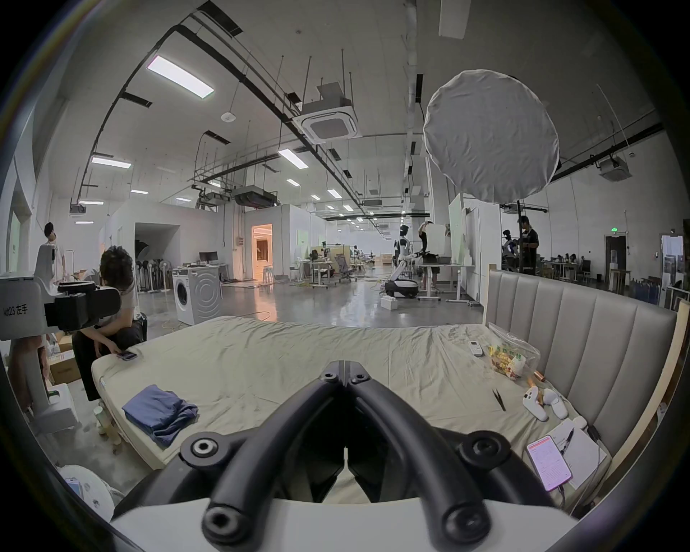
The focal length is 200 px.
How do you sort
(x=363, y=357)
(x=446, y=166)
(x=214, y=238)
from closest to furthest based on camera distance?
(x=363, y=357), (x=446, y=166), (x=214, y=238)

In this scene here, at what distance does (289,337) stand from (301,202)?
7450 mm

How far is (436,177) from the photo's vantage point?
5.315 m

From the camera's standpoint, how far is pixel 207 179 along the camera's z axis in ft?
17.298

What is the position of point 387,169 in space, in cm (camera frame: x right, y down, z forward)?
(173.7, -435.5, 745.6)

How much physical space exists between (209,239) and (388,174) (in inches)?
295.90

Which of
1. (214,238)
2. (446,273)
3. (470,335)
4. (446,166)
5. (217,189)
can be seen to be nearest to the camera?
(470,335)

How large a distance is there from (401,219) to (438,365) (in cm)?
704.0

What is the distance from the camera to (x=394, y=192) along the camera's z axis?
7.454m

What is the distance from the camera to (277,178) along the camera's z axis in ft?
24.018

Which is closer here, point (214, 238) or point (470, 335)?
point (470, 335)

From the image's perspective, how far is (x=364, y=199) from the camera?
788.4 centimetres

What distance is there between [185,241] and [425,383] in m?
7.790

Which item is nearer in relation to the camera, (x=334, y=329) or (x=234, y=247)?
(x=334, y=329)

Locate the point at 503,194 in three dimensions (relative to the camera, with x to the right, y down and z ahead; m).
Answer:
(0.972, -0.504, 0.940)

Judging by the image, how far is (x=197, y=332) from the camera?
1.066 meters

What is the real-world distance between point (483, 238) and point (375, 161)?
592.3 cm

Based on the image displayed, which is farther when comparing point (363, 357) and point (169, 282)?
point (169, 282)

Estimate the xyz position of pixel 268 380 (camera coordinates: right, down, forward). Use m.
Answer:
(-0.280, 0.382, 0.649)

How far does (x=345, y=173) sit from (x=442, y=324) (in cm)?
732.7

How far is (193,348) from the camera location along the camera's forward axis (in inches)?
32.82

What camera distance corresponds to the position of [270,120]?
457.7cm

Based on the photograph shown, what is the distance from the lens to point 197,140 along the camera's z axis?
4640 millimetres
